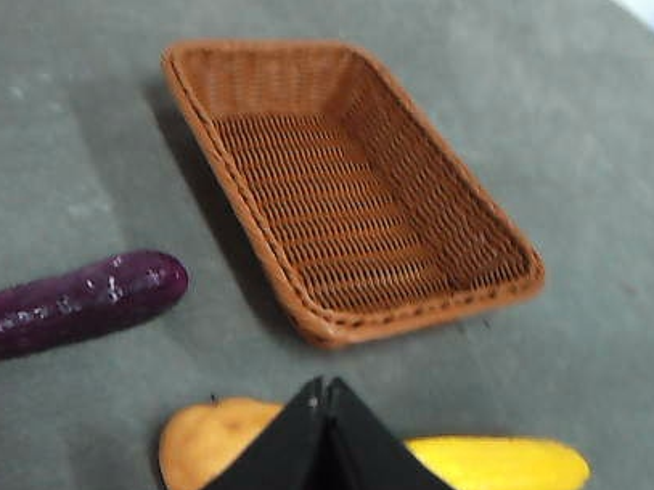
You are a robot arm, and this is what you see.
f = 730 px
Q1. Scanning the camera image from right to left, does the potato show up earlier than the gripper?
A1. no

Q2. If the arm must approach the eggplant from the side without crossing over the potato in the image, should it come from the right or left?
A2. left

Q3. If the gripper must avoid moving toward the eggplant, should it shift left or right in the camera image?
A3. right

